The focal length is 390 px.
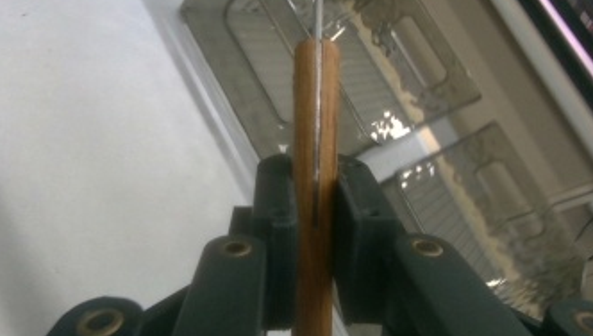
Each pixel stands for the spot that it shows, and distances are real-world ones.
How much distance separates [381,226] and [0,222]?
0.468 feet

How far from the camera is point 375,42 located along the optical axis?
446 millimetres

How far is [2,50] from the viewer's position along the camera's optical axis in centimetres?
16.6

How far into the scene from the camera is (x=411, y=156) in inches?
16.03

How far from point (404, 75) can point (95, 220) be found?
36.5 centimetres

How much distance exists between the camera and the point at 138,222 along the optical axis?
177 millimetres

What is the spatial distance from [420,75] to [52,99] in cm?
36.3

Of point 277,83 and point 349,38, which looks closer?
point 277,83

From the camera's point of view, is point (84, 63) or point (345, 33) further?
point (345, 33)

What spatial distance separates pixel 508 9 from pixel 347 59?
114.0 centimetres

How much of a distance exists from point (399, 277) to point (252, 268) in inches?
1.01

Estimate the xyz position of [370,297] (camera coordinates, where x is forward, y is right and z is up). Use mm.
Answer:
(78, 14, -25)

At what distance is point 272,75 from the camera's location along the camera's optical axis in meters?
0.225

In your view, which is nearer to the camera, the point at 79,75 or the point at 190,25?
the point at 79,75

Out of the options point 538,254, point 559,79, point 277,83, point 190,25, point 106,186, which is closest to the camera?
point 106,186

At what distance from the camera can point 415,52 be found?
16.73 inches

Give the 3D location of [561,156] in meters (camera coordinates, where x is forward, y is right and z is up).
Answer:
(1.319, 0.869, 0.039)

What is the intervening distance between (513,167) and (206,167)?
318 millimetres

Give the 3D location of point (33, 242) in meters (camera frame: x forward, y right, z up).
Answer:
(0.144, -0.102, -0.029)

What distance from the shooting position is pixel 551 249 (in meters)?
0.391

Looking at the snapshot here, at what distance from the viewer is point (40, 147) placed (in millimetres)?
160

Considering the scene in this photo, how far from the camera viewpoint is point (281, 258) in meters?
0.074

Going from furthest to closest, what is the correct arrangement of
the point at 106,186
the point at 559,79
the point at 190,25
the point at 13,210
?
the point at 559,79, the point at 190,25, the point at 106,186, the point at 13,210
